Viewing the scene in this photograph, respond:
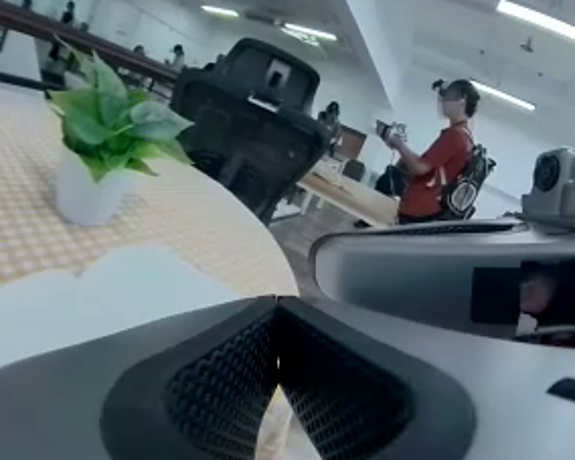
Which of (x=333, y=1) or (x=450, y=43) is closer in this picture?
(x=333, y=1)

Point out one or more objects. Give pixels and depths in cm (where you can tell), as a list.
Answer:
- notebook [65, 304]: 24.0 cm
- person [440, 161]

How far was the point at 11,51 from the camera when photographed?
11.211 ft

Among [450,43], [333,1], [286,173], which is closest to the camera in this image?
[286,173]

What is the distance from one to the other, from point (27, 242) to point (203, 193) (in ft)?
1.406

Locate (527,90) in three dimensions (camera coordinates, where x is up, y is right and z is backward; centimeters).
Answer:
(225.9, 444.5, -437.8)

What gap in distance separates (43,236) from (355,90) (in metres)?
5.802

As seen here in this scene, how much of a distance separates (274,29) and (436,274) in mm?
6217

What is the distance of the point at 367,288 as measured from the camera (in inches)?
4.44

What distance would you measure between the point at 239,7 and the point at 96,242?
625.4 cm

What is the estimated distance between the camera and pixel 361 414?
7.9cm

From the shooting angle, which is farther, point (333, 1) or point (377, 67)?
point (377, 67)

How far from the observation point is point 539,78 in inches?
150.58

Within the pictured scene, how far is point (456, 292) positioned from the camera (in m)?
0.099

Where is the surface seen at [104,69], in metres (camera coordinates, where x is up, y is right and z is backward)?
(0.169, -0.208, -0.276)

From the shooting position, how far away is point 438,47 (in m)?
4.520

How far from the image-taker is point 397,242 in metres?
0.109

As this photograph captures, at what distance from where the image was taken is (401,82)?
5158 millimetres
